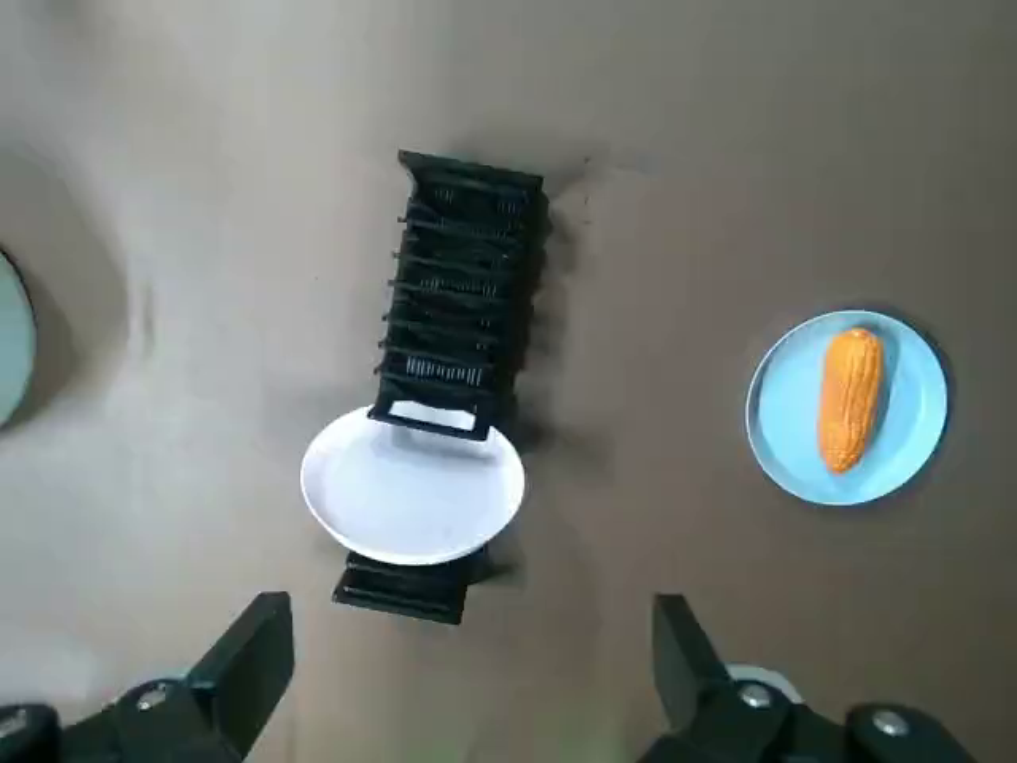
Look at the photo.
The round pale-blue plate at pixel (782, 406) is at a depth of 58.7 centimetres.
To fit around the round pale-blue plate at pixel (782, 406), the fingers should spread 18.6 centimetres.
